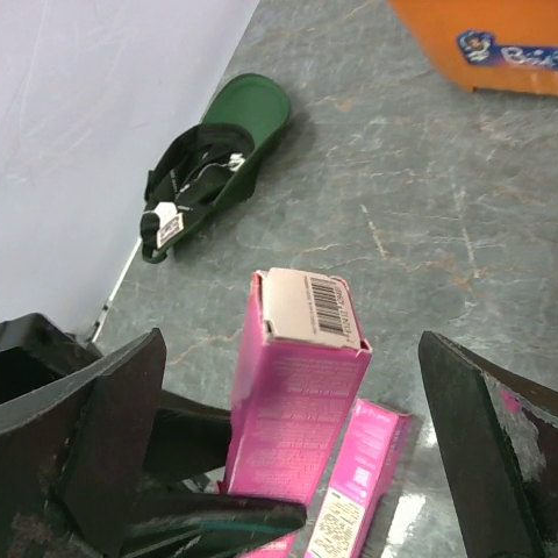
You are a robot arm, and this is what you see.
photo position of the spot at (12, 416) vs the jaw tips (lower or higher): Lower.
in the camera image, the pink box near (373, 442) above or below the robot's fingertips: Below.
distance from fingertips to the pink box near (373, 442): 24.0 centimetres.
